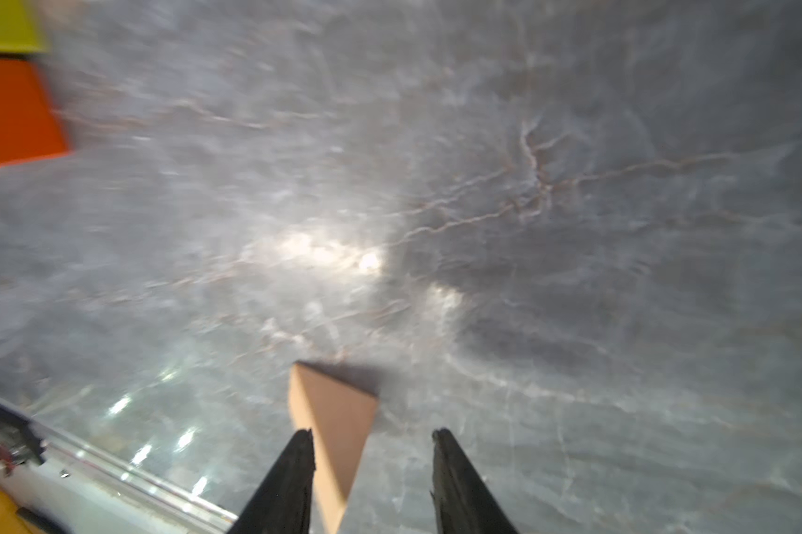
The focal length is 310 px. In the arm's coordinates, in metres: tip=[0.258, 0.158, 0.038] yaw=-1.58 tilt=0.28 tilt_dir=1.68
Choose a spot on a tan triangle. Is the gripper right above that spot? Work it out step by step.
Tan triangle: at (331, 409)
Spot straight below the gripper: (394, 366)
Gap right in the picture ~ -0.023 m
Gap up in the picture ~ -0.017 m
Picture right, in the arm's axes = (cos(yaw), sin(yaw)) = (cos(-1.58), sin(-1.58)) = (-0.009, -1.000)
Picture up, in the arm's axes = (-sin(yaw), cos(yaw)) = (1.000, -0.009)
Move = gap right * picture right + gap up * picture up = -0.023 * (-0.009, -1.000) + (-0.017) * (1.000, -0.009) = (-0.017, 0.023) m
New position = tip + move = (0.258, 0.158) + (-0.017, 0.023) = (0.241, 0.181) m
Distance to move = sqrt((-0.017)**2 + 0.023**2) = 0.029 m
Lined up (within 0.02 m)? 0.029 >= 0.02, so no
